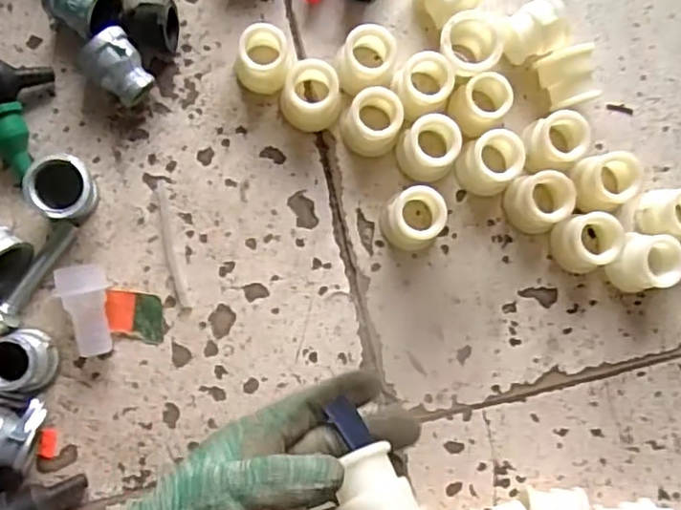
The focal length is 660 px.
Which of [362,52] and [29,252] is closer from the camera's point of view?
[29,252]

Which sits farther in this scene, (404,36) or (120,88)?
(404,36)

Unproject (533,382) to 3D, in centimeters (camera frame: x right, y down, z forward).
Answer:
(13.9, 9.2, 47.1)

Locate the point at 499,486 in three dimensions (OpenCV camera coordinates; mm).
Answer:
(113, 164, 463)

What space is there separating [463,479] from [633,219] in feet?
0.757

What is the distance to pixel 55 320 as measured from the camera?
445 mm

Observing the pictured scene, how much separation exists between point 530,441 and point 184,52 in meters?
0.374

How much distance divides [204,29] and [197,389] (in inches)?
10.24

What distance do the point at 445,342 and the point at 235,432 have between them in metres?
0.194

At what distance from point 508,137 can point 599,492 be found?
0.857 ft

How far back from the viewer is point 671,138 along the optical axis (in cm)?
50.1

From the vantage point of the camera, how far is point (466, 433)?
0.464 metres

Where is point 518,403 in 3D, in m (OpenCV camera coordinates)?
(0.128, 0.106, 0.468)

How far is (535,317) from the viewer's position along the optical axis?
477 millimetres

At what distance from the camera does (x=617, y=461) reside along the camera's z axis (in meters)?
0.473

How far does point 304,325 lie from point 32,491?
0.203m

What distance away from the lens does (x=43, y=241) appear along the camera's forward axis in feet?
1.457

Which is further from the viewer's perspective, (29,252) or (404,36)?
(404,36)

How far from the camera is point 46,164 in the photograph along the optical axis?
42.1cm

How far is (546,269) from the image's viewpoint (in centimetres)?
47.7

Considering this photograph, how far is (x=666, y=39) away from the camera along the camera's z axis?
1.658 ft
